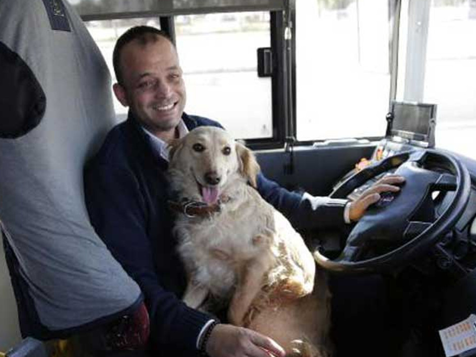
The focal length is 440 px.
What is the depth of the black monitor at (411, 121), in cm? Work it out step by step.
Endpoints: (388, 124), (436, 123)
Physical size ~ 27.7 cm
Apparent size = sqrt((436 - 388)**2 + (124 - 123)**2) = 48 px
Depth = focal length * physical size / apparent size = 440 * 27.7 / 48 = 253.9 cm
